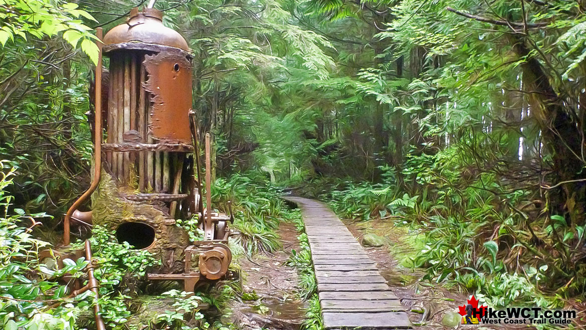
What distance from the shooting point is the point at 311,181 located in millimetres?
18578

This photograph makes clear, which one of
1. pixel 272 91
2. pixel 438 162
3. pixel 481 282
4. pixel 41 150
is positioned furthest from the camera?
pixel 272 91

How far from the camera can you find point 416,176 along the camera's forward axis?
10367 millimetres

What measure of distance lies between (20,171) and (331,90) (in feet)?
27.3

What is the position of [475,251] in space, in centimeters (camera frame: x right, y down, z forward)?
(266, 126, 544)

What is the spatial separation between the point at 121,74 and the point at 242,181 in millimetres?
8327

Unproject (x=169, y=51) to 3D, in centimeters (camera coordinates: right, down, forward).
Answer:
(-136, -126, 414)

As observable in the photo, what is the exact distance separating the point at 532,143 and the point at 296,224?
7.02 meters

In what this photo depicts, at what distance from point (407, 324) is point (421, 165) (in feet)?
20.1

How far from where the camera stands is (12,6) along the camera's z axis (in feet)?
8.73

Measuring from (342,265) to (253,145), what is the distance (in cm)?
874

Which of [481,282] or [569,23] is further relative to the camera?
[481,282]

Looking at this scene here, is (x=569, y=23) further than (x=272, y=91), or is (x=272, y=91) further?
(x=272, y=91)

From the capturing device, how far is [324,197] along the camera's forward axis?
628 inches

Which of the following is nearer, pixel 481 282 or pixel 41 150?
pixel 481 282

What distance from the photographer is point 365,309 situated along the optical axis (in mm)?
4301

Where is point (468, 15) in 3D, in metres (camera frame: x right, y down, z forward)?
(1.94, -1.66, 4.14)

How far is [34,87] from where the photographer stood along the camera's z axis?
5391 mm

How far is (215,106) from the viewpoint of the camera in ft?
33.4

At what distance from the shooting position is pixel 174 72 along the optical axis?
4.18m

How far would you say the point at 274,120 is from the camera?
15156 mm

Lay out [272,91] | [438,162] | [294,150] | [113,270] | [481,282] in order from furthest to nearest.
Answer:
[294,150]
[272,91]
[438,162]
[481,282]
[113,270]

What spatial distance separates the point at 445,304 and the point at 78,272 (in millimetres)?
4090
